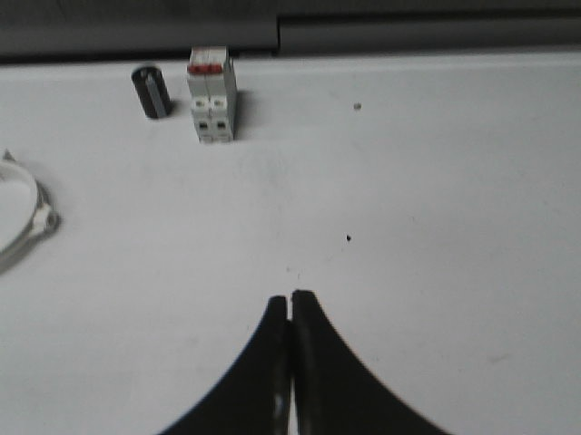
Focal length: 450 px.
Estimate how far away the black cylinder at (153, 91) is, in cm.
45.0
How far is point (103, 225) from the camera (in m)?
0.400
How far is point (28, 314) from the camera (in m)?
0.348
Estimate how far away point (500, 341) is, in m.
0.319
